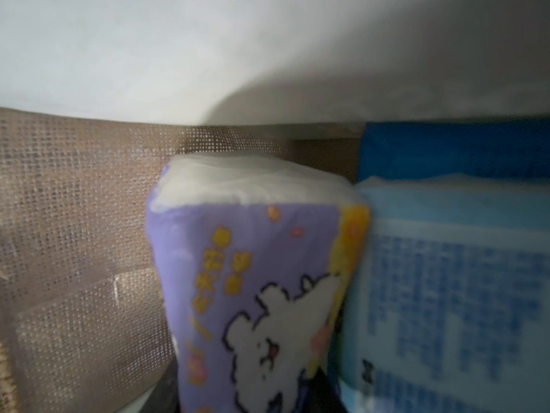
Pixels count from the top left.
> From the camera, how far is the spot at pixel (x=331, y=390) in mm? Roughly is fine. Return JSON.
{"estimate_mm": 69}
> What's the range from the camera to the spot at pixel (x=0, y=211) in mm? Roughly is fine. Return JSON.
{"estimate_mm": 78}
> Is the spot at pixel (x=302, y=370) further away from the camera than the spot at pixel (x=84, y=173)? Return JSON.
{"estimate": false}
